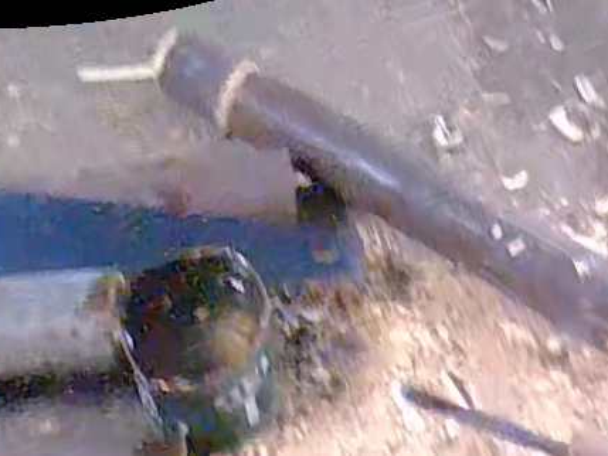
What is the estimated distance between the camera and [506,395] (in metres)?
0.601

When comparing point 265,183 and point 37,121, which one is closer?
point 265,183

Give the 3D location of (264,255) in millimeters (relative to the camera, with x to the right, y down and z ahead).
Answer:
(-32, 22, 645)

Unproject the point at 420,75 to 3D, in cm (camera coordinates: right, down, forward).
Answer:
(11.5, -15.1, 80.2)

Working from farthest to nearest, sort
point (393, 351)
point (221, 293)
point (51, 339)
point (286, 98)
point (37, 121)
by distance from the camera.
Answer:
point (37, 121)
point (286, 98)
point (393, 351)
point (221, 293)
point (51, 339)

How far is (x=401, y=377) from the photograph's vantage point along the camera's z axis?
2.002 feet

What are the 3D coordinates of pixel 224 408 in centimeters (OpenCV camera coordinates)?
(-5.4, 12.4, 55.8)

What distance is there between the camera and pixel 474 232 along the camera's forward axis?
62.8 centimetres

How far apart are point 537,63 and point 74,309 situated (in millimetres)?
536

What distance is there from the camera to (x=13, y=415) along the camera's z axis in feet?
1.624

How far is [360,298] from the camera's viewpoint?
0.651m

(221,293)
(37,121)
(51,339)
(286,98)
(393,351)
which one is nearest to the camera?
(51,339)

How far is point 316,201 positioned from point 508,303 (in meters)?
0.174

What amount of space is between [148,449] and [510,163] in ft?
1.346

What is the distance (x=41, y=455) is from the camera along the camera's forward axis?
49.5 cm

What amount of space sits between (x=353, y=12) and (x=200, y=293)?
42.0cm

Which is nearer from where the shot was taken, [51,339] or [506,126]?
[51,339]

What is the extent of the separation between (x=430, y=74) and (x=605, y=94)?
169mm

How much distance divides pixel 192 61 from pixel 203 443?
346 mm

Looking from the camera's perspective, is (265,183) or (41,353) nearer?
(41,353)

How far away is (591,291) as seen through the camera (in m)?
0.593

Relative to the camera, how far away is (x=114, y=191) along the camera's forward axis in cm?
60.3

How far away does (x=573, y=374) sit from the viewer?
61.1cm
